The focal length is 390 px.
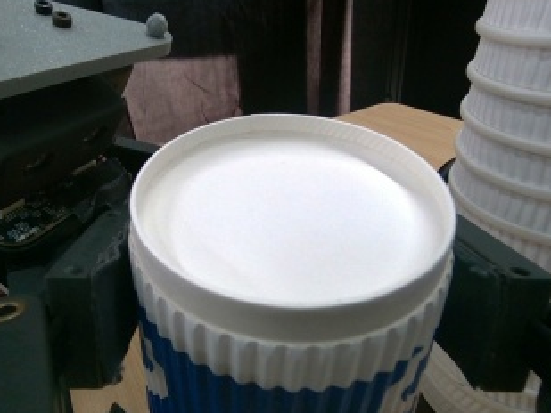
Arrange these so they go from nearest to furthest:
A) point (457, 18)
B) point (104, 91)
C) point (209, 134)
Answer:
point (209, 134) < point (104, 91) < point (457, 18)

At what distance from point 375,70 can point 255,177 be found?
1.622 metres

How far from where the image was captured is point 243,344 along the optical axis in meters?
0.053

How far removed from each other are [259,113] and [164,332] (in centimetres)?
142.6

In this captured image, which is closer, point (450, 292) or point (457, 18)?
point (450, 292)

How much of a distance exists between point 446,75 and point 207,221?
5.212 ft

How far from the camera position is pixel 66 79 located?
0.083 m

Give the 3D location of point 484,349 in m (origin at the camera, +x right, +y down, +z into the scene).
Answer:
(0.037, 0.026, 0.073)

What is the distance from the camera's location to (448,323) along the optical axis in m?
0.080

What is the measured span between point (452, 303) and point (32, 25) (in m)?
0.110

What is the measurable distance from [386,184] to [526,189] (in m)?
0.082

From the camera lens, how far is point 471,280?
0.074 meters

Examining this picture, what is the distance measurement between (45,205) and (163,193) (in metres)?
0.064

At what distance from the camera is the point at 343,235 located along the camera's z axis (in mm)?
63

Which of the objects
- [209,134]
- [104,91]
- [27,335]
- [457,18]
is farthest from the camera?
[457,18]

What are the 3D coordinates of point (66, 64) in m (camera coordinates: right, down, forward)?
(-0.046, -0.031, 0.080)

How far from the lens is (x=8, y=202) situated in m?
0.099

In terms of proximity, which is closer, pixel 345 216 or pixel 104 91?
pixel 345 216

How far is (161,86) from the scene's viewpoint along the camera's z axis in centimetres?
118.5

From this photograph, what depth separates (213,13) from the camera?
3.823 ft

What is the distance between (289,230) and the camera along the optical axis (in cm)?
6.4

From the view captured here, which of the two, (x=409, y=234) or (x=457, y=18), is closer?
(x=409, y=234)

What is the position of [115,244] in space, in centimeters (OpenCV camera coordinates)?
(-3.0, 0.7, 7.1)
